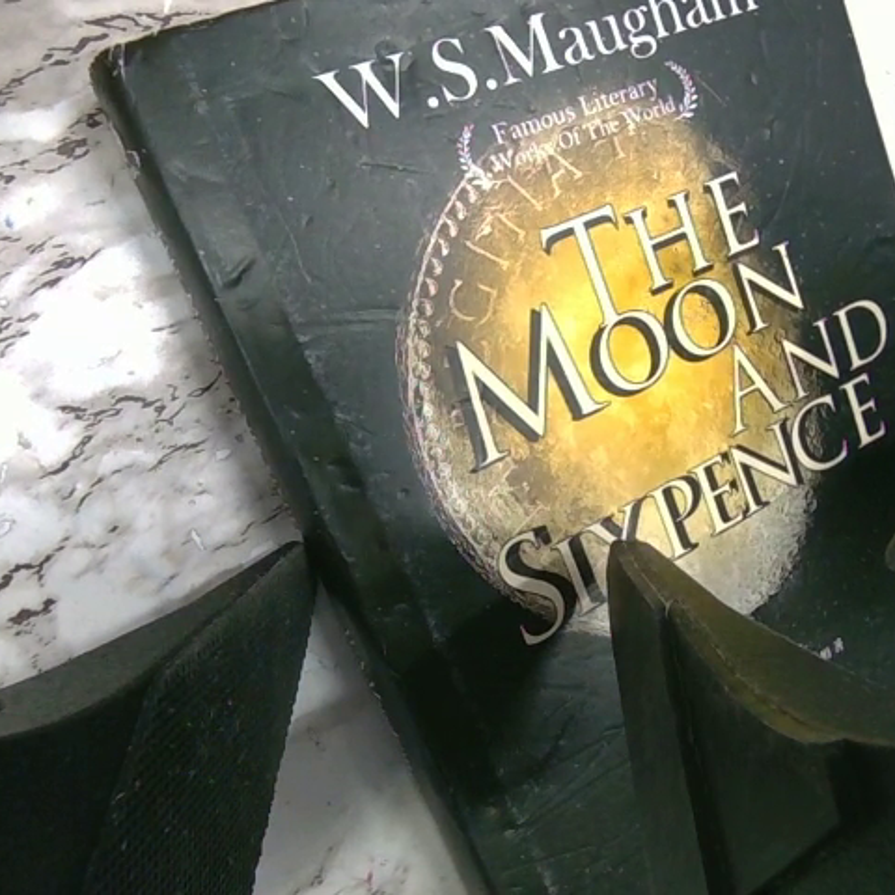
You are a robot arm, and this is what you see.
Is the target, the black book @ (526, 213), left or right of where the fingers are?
right
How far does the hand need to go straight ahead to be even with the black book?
approx. 4.9 cm
